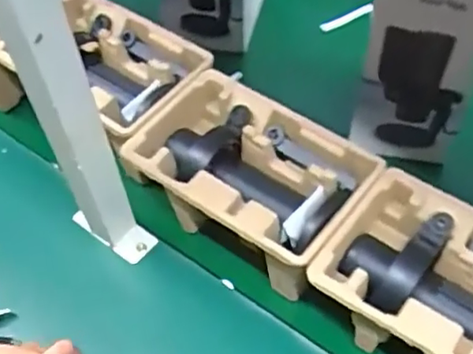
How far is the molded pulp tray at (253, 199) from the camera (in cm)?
63.1
